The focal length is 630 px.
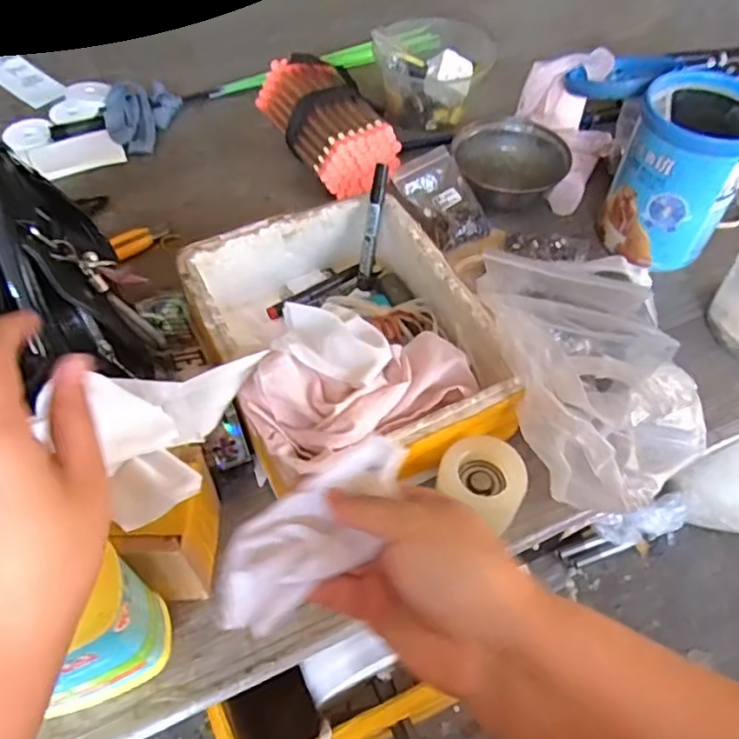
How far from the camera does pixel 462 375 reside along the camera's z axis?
53.7 cm

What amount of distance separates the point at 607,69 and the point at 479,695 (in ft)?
2.41

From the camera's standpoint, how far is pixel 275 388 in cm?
48.3

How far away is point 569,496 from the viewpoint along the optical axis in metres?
0.52

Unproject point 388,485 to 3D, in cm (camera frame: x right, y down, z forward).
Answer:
(0.9, 5.8, 31.2)

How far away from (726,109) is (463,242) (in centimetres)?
31.3

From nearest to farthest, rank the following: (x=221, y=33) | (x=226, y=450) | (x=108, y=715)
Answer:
1. (x=108, y=715)
2. (x=226, y=450)
3. (x=221, y=33)

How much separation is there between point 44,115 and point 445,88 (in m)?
0.56

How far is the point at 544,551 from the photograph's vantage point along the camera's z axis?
4.315ft

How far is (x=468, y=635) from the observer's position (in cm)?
25.2

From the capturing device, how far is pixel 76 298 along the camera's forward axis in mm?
484

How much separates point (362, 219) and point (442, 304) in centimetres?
13.7

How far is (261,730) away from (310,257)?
801 mm

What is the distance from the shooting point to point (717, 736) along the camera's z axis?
0.23m

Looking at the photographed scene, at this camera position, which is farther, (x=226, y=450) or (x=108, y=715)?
(x=226, y=450)

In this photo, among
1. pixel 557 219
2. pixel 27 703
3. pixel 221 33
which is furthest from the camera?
pixel 221 33

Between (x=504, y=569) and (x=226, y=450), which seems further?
(x=226, y=450)

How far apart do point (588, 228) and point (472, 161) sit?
180mm

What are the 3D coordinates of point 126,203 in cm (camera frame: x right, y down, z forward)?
(-30.9, -21.2, 80.2)

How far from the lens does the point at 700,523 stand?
132.4 centimetres

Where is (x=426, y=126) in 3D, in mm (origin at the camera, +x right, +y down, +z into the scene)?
(80, -341, 883)

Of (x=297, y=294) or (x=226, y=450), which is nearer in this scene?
(x=226, y=450)

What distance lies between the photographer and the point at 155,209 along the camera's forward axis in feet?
2.64
